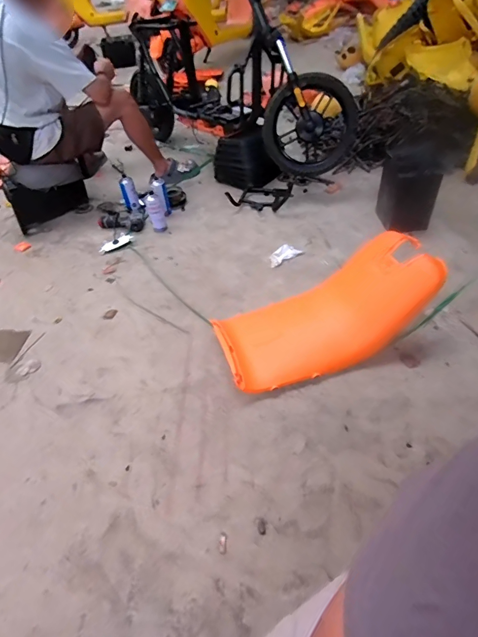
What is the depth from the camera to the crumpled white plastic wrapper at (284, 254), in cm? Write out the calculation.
Edge pixels: (270, 267), (302, 250)
True size across the line of sight ~ 13.7 cm
Apparent size = sqrt((302 - 270)**2 + (267 - 250)**2) = 36 px
Focal length ~ 390 px
Depth = focal length * true size / apparent size = 390 * 13.7 / 36 = 148.4 cm
